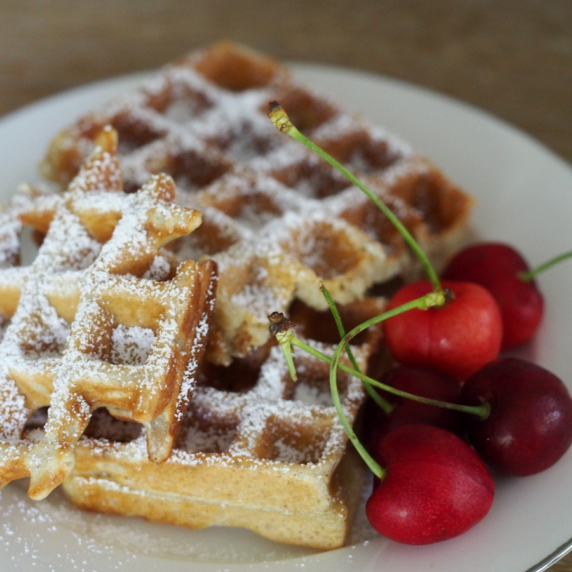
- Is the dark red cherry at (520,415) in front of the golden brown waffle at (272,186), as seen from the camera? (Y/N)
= Y
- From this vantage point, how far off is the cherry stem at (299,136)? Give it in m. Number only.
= 0.229
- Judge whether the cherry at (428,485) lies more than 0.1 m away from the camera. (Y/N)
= Y
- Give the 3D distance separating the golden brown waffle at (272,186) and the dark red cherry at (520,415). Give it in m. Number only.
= 0.085
